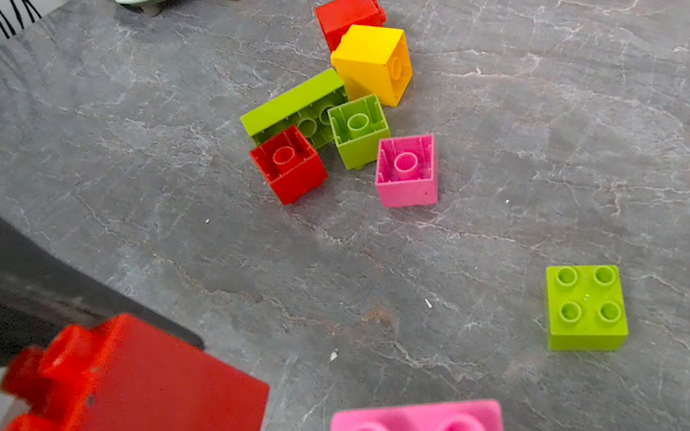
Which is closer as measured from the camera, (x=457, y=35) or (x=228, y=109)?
(x=457, y=35)

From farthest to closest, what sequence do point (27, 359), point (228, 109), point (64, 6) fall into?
point (64, 6)
point (228, 109)
point (27, 359)

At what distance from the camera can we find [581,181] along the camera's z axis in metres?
0.223

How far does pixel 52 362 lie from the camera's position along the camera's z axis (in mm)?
88

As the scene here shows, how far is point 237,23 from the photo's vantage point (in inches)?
16.22

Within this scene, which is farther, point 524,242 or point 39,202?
point 39,202

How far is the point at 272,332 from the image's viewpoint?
23.2cm

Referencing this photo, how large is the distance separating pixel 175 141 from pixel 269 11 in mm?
141

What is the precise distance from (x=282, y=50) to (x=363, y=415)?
0.336 metres

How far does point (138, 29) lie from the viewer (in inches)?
17.72

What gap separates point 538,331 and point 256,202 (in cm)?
18.5

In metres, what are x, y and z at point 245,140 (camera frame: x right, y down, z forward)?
(-0.064, -0.046, 0.325)

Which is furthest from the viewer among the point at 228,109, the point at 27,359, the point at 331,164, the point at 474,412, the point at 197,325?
the point at 228,109

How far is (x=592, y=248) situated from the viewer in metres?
0.198

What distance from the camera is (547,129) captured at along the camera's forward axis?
0.250 meters

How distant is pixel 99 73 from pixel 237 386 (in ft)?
1.286

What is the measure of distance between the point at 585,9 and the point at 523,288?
0.217 meters

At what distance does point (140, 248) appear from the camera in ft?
0.970

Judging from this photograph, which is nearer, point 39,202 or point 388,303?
point 388,303

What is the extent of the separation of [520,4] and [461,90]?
94 millimetres

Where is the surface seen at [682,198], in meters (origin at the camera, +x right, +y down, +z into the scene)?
(0.178, -0.010, 0.197)

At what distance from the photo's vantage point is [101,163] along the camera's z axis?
1.163 feet

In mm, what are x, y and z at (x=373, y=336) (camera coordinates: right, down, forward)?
(15, 57, 212)
